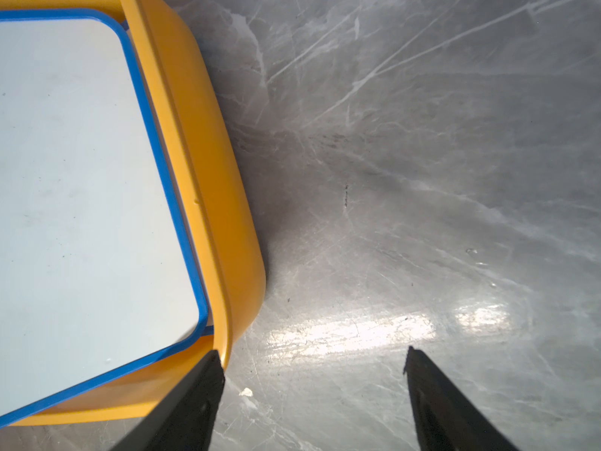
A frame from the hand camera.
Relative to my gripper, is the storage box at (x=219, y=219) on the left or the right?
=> left
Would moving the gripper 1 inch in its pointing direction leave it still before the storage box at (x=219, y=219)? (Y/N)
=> Y
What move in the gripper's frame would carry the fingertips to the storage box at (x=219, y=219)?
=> left 5.3 cm, up 2.8 cm, forward 5.9 cm
